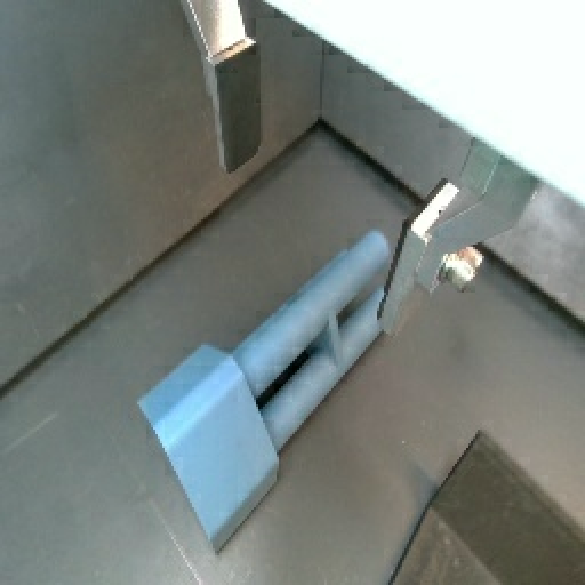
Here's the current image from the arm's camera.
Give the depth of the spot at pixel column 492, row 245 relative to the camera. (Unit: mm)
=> 264 mm
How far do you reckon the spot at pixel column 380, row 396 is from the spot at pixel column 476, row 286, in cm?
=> 10.4 cm
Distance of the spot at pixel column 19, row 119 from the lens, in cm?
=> 20.2 cm
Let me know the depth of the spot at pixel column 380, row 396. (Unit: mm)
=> 222 mm
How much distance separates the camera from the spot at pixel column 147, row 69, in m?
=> 0.238 m
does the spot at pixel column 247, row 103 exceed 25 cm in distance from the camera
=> no
